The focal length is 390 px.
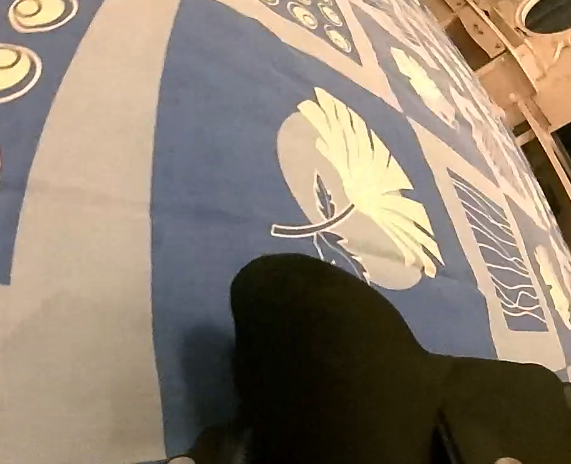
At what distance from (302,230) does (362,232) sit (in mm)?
42

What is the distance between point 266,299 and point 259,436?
0.04 metres

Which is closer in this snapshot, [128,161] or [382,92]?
[128,161]

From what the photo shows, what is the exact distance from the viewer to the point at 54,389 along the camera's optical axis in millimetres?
75

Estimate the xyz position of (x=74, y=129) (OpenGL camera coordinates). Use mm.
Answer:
(-72, 37, -114)

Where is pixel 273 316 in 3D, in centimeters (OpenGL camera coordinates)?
(-0.3, -2.1, -9.5)

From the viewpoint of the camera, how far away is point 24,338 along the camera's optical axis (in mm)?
76

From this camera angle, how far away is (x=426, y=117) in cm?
39.3

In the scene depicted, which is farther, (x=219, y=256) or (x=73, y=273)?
(x=219, y=256)

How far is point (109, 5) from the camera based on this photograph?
0.16 metres

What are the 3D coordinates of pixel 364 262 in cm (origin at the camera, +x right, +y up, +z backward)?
(3.6, -1.4, -17.6)

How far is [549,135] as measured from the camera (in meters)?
1.80

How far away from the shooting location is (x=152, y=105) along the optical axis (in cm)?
14.2

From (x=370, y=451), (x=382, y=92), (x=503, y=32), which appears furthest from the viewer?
(x=503, y=32)

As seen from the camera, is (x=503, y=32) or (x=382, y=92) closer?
(x=382, y=92)

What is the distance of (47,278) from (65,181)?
0.104ft

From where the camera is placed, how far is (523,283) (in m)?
0.36

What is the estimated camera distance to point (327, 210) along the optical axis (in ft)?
0.59

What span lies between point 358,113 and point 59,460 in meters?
0.26

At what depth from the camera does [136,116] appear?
0.442 feet

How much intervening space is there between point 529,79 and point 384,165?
2420 millimetres

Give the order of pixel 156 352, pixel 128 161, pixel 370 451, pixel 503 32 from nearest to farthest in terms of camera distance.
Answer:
pixel 370 451, pixel 156 352, pixel 128 161, pixel 503 32

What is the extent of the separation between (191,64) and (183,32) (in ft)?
0.10
